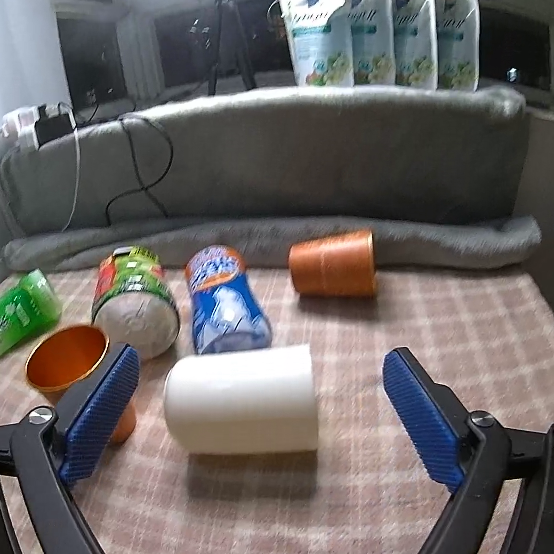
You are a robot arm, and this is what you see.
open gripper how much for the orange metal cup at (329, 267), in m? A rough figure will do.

~0.06 metres.

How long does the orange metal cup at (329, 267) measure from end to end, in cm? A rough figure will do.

~8 centimetres.

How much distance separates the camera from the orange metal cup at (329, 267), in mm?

~311 millimetres.

